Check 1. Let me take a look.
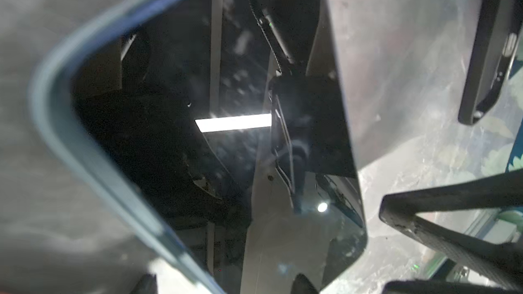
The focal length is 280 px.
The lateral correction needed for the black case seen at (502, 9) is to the right.
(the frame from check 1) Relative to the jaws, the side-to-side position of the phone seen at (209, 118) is 0.4 cm left.
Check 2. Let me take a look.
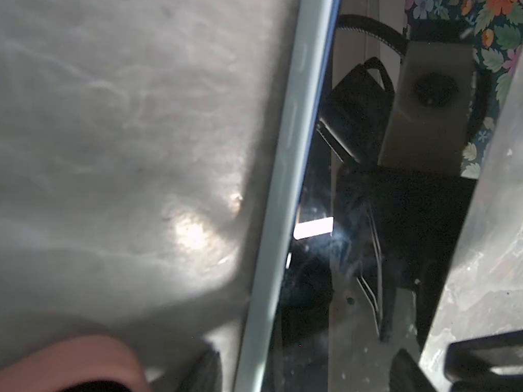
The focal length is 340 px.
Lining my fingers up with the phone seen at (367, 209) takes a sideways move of 1.8 cm right.
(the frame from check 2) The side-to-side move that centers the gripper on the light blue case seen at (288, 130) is 0.4 cm left.
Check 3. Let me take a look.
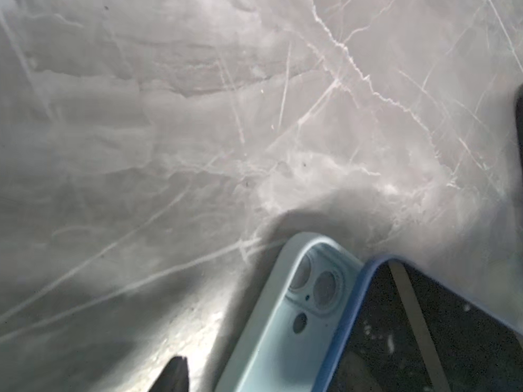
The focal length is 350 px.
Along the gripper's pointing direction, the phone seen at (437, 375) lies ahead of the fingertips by 2.4 cm.
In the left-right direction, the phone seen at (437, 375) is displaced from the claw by 6.5 cm right.
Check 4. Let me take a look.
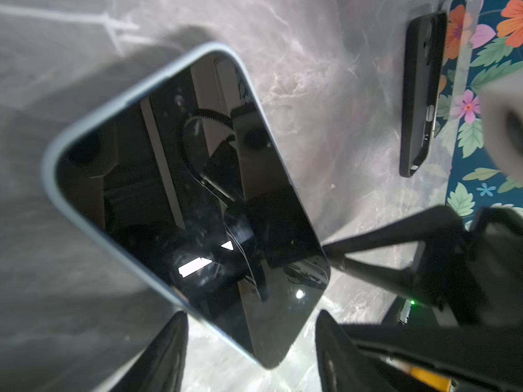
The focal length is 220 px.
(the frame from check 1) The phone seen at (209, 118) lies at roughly 8.8 cm from the camera.
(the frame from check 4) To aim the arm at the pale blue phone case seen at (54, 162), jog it 5.6 cm left and 6.8 cm up.
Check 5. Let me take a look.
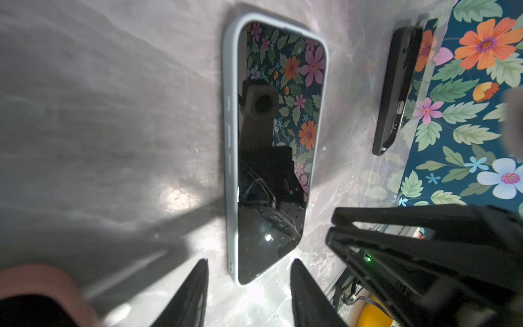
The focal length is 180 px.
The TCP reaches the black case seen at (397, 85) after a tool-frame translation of 20.0 cm right, 6.9 cm up and 20.0 cm forward.
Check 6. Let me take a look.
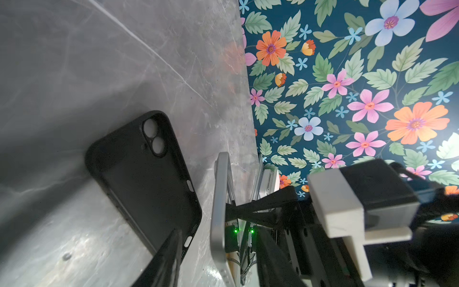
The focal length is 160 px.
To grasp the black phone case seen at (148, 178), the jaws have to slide left.
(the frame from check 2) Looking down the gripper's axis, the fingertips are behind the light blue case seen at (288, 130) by 1.9 cm.
